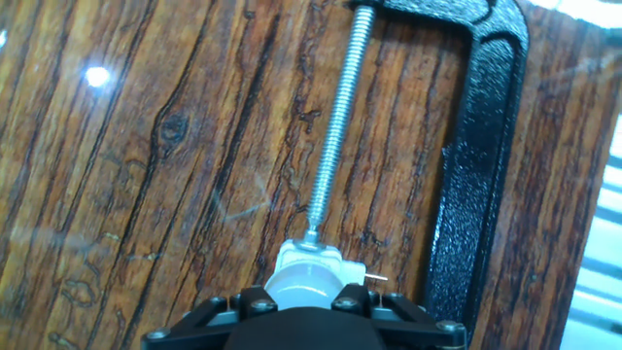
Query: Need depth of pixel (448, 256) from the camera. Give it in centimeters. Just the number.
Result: 31.4
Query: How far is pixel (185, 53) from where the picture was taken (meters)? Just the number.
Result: 0.332
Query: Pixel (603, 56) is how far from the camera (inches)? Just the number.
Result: 13.0
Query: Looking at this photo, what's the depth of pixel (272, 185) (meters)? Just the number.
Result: 0.331
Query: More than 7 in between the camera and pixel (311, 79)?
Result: yes
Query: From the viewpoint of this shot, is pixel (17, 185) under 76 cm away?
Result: yes
